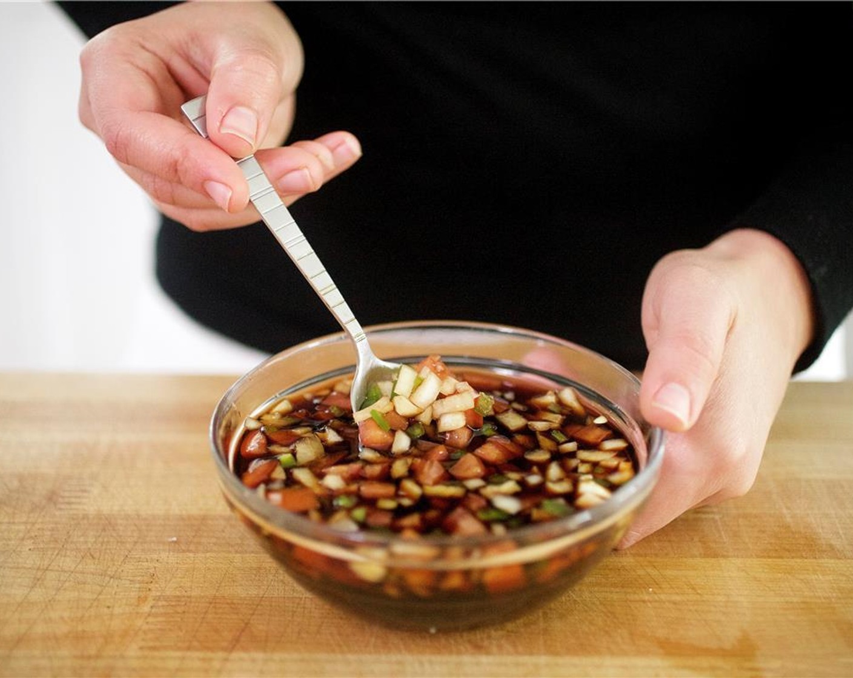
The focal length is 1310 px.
Query: I'd like to know which is nearer the camera: the point at column 306, row 448 or the glass bowl.
A: the glass bowl
B: the point at column 306, row 448
Result: A
Query: depth from camera for the metal spoon at column 303, row 260
A: 0.545 m
B: 0.143 m
C: 0.279 m
D: 0.074 m
Result: A
Query: In this picture, how far from the camera is the clear glass bowl rim?
A: 0.149 m
B: 0.087 m
C: 0.435 m
D: 0.254 m
Result: C
Query: Between the point at column 618, row 424 and the point at column 575, row 74, which is nearer the lens?
A: the point at column 618, row 424
B: the point at column 575, row 74
Result: A
Query: what depth is the point at column 700, row 369 at
A: 0.507 m
B: 0.122 m
C: 0.249 m
D: 0.060 m
Result: A
